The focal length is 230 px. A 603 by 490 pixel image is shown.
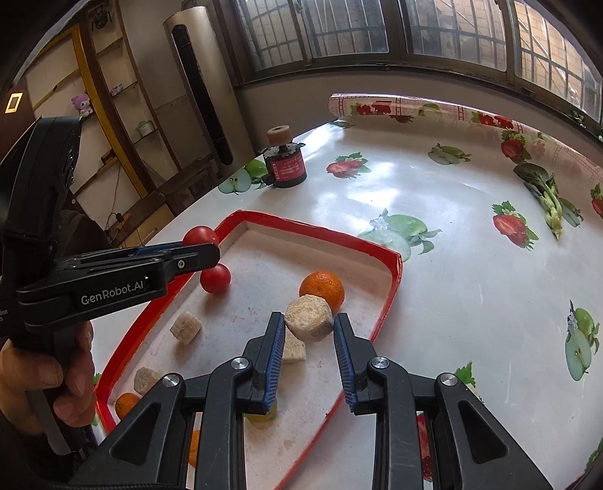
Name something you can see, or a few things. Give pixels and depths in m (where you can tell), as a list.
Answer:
- green fruit [260,415]
- tray [392,287]
- small tomato [215,278]: 0.217 m

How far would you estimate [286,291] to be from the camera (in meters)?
0.218

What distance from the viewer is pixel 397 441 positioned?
0.041 metres

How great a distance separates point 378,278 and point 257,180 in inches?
10.56

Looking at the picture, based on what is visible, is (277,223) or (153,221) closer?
(277,223)

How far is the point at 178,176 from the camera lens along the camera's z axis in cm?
138.2

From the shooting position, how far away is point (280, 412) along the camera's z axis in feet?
0.482

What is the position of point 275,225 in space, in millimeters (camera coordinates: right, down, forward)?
(-36, -39, 256)

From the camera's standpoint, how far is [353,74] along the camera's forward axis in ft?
3.304

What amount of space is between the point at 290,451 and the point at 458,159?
473mm

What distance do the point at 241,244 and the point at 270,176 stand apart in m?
0.129

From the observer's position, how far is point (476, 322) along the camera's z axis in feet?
0.514

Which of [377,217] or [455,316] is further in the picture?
[377,217]

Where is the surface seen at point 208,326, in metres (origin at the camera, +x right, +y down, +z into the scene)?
(-0.097, 0.066, 0.208)

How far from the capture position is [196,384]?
0.065 m

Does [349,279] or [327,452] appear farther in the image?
[349,279]

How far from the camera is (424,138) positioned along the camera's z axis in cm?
38.7

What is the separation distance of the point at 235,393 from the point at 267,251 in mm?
203
